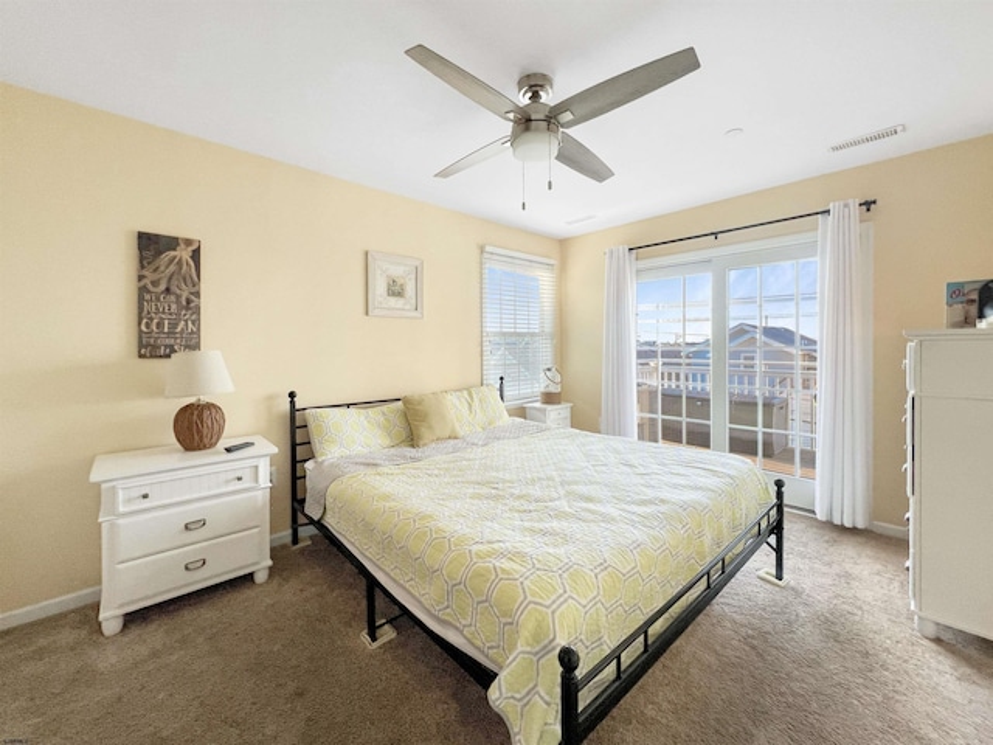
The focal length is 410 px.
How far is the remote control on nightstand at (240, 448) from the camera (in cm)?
247.2
